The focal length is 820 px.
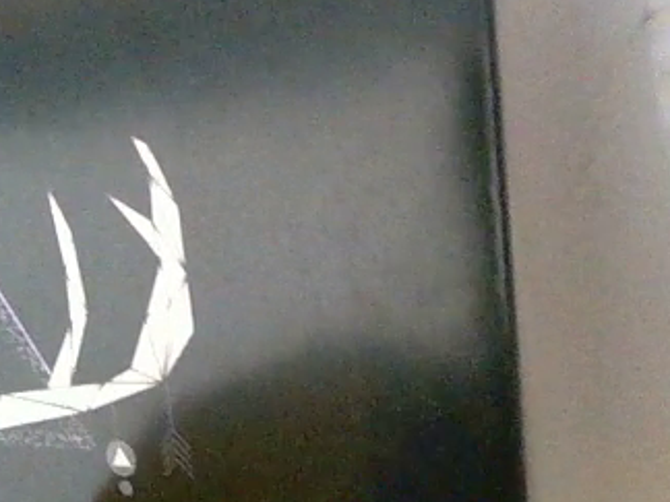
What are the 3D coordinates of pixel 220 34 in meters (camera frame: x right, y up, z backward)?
(-0.012, 0.022, -0.084)

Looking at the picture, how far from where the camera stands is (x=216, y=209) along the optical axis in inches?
3.36

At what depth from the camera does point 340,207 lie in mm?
82

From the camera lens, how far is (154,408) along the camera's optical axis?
90 millimetres

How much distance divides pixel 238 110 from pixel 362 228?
0.058 feet

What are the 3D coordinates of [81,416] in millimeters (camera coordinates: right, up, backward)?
(-30, -19, -93)

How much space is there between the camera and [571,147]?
9.2 cm

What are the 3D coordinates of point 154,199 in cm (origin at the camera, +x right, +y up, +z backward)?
(-2.0, 0.6, -8.8)

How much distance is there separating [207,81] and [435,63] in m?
0.02

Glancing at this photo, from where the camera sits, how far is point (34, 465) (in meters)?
0.10

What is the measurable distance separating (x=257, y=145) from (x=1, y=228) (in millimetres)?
34

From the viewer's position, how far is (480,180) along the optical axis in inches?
3.06

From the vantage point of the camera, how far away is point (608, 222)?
0.09 meters

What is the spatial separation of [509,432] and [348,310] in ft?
0.06

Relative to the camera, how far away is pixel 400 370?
0.08m

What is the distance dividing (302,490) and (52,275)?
38 mm

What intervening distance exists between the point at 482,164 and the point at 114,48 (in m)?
0.04

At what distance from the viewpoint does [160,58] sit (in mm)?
86
